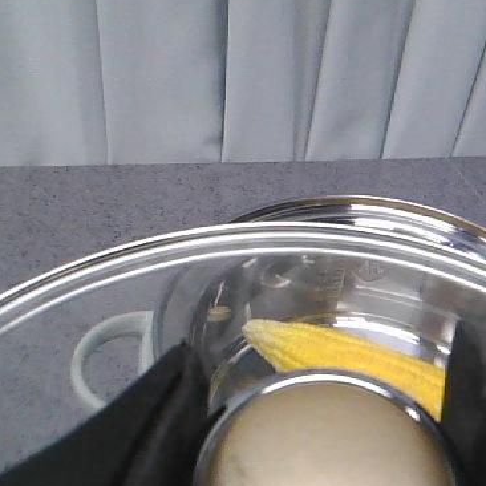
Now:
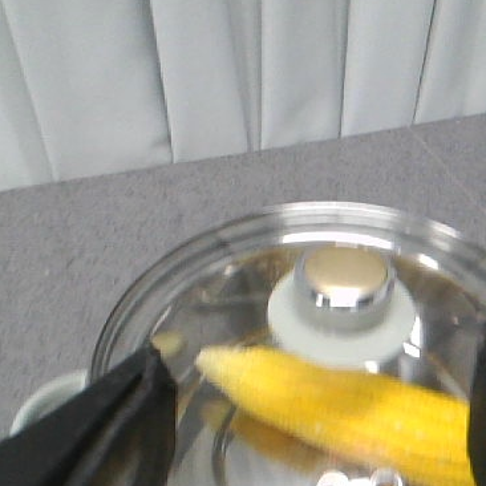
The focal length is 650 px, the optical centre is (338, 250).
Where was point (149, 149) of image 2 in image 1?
[201, 145]
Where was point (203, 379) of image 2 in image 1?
[249, 345]
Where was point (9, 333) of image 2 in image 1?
hidden
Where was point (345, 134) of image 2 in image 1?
[386, 157]
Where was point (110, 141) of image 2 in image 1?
[166, 132]
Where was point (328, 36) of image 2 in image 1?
[384, 60]
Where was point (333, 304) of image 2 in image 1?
moved
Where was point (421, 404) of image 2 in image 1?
hidden
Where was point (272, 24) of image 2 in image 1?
[335, 41]
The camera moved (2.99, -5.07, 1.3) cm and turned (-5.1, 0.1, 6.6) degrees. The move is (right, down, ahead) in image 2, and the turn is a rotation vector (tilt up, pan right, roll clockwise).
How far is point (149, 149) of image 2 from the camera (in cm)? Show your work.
In image 1: (201, 145)
Lens distortion: small
With the camera's turn undone = (201, 145) rotated by (5.1, -0.1, -6.6) degrees = (183, 102)
Disparity in y = 102 − 149 = -47 px
Pixels from centre = 102 − 250 = -148 px
Depth = (focal length × move down − pixels from centre × move ahead) ÷ disparity = (650 × (-5.07) − (-148) × 1.3) ÷ (-47) = (-3295.5 − (-192.4)) ÷ (-47) = -3103.1 ÷ (-47) = 66.0 cm
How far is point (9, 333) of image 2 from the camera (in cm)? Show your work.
In image 1: hidden, so can't triangulate
Estimated depth ≈ 49.7 cm
